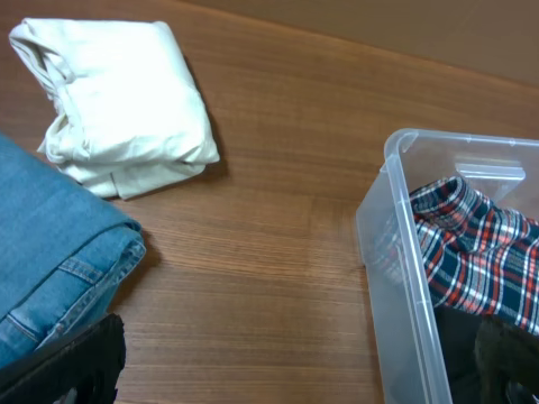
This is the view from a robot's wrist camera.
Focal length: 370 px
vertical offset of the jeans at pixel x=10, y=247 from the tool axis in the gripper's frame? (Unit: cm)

down: 9.0 cm

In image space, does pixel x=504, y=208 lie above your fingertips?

yes

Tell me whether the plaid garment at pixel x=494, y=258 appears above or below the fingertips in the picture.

above

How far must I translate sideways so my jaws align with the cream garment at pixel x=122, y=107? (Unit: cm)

left: 17.6 cm

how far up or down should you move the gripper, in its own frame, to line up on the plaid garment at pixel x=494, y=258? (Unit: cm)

down: 14.9 cm

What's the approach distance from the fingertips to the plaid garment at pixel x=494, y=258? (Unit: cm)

24.7 cm

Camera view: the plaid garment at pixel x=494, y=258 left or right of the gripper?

right

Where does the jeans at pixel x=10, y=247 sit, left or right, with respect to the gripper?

left

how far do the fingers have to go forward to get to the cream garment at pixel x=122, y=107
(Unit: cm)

28.6 cm

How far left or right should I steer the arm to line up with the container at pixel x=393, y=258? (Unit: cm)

right: 7.9 cm

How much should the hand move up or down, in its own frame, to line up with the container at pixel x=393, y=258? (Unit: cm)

down: 11.2 cm

